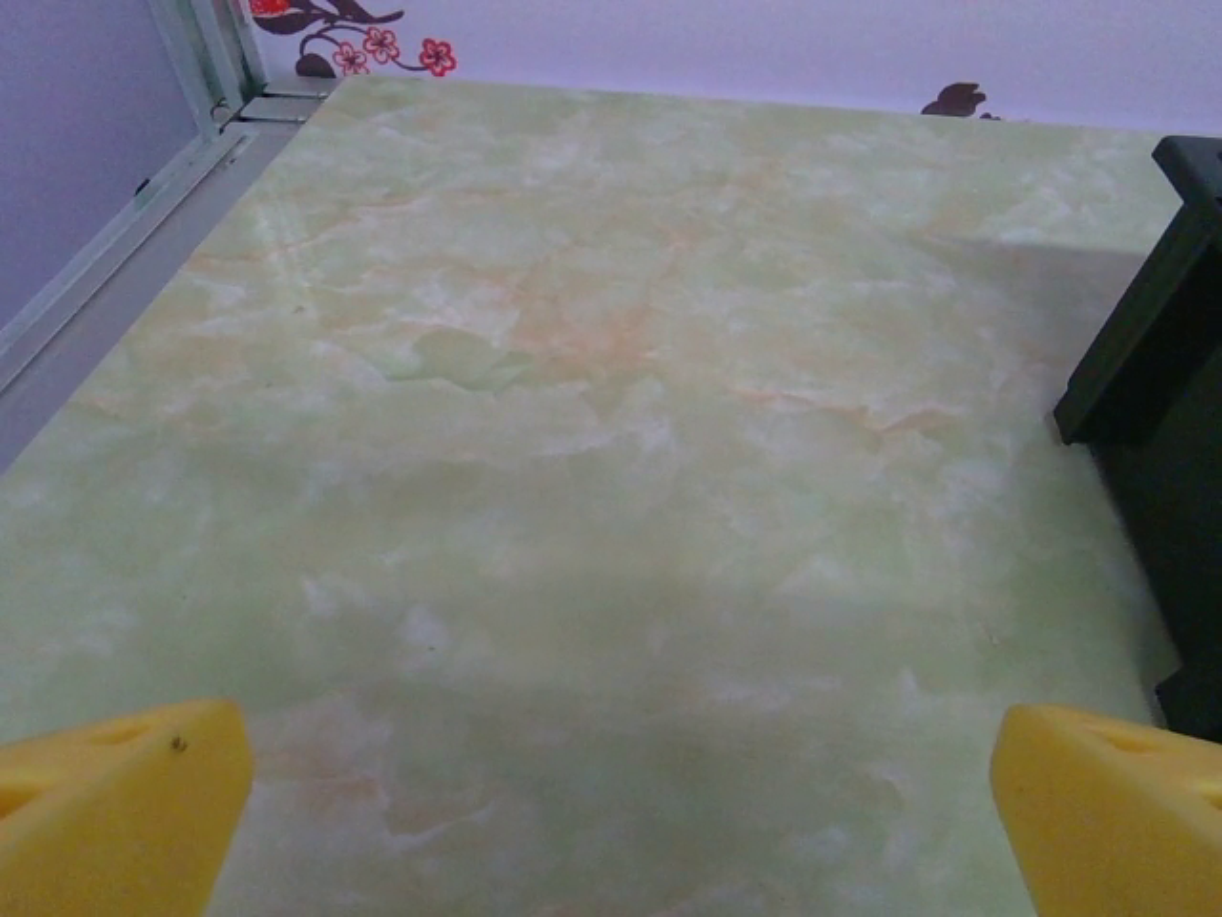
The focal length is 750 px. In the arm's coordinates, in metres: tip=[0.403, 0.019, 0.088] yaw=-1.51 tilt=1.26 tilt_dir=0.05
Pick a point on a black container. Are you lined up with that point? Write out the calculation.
Black container: pixel (1165, 383)
Spot straight below the gripper: (609, 860)
Error right in the image ≈ 0.141 m
Error up in the image ≈ 0.105 m
Image right, in the arm's axes = (cos(yaw), sin(yaw)) = (cos(-1.51), sin(-1.51)) = (0.061, -0.998)
Image up, in the arm's axes = (-sin(yaw), cos(yaw)) = (0.998, 0.061)
Move = error right × image right + error up × image up = 0.141 × (0.061, -0.998) + 0.105 × (0.998, 0.061) = (0.113, -0.134) m
Target = tip + move = (0.403, 0.019) + (0.113, -0.134) = (0.516, -0.115) m
Length of the move = √(0.113² + (-0.134)²) = 0.175 m
Lined up (within 0.02 m)? 0.175 ≥ 0.02, so no
